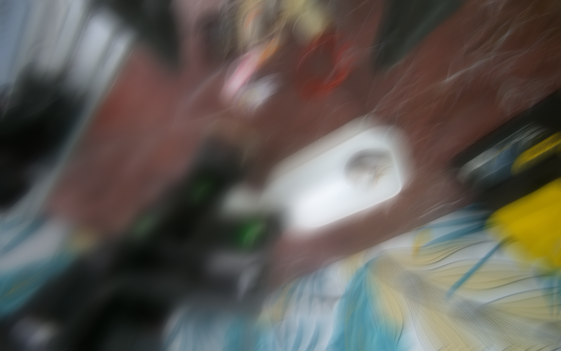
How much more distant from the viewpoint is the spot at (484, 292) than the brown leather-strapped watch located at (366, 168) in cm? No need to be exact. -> 6
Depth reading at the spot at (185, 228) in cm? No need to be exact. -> 17
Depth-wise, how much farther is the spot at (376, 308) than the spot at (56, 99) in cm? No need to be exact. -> 27
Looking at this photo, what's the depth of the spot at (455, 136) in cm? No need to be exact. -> 37
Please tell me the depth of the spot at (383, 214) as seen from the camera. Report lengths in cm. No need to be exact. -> 51
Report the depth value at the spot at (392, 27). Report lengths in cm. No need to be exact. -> 8
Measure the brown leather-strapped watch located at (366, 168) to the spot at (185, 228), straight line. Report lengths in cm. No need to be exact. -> 33
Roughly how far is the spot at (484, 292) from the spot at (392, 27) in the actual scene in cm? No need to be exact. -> 62
